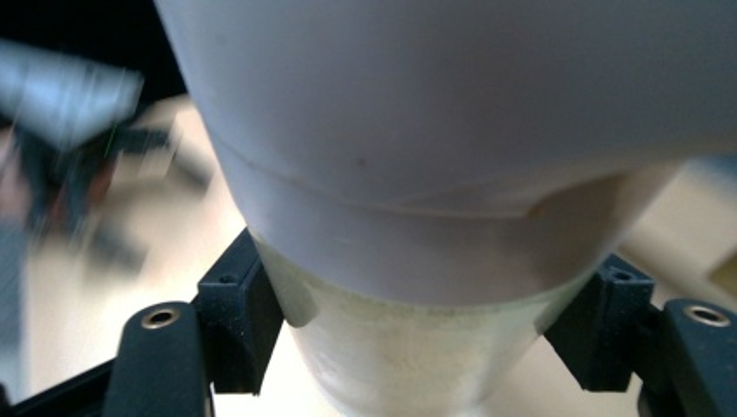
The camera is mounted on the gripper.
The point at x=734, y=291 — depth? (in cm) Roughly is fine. approx. 33 cm
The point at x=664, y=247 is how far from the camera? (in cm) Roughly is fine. approx. 36 cm
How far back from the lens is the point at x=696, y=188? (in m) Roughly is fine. approx. 0.42 m
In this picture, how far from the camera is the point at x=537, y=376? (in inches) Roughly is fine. approx. 9 in
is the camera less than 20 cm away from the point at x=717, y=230 no
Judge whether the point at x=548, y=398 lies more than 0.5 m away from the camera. no
